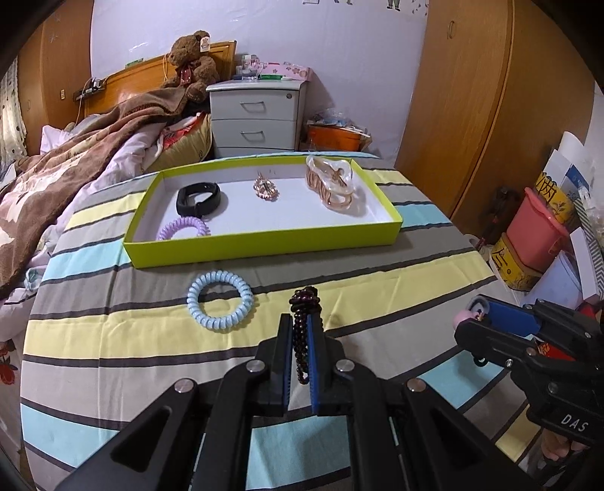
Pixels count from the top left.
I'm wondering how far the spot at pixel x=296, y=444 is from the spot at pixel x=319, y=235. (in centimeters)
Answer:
around 16.7 centimetres
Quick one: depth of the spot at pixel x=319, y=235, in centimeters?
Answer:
around 20.5 centimetres
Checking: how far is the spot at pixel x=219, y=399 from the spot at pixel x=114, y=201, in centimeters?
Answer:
around 35.6 centimetres
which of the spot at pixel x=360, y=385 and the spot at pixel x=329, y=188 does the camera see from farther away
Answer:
the spot at pixel x=329, y=188
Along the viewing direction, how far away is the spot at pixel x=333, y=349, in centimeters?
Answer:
around 9.2 centimetres
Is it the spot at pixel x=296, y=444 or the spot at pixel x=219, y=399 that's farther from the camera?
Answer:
the spot at pixel x=296, y=444
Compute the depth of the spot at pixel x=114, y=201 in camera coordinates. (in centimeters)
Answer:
around 26.6 centimetres
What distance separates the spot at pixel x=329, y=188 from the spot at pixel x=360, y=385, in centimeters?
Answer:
around 21.5 centimetres
